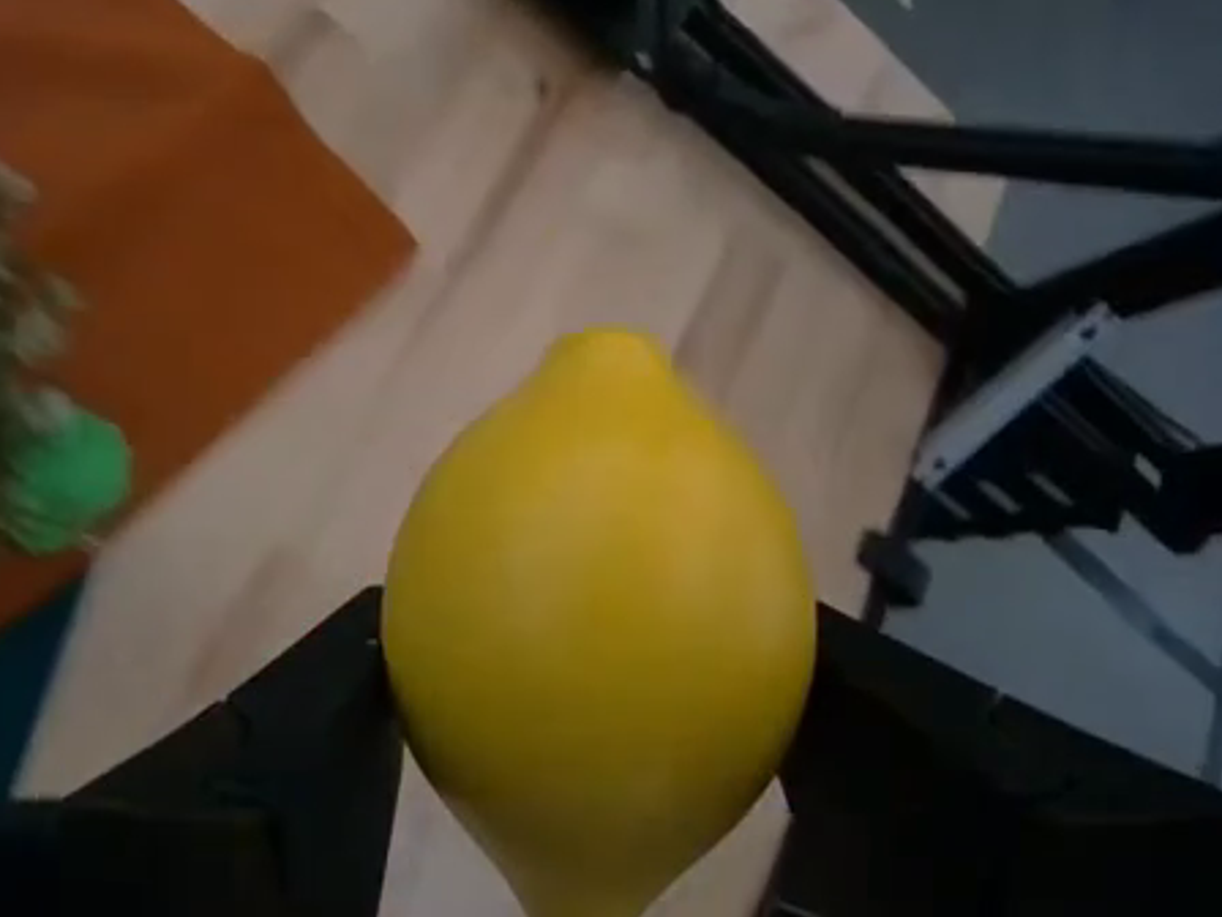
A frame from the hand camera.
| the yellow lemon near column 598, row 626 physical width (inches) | 1.8 |
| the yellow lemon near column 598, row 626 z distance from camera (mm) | 79 |
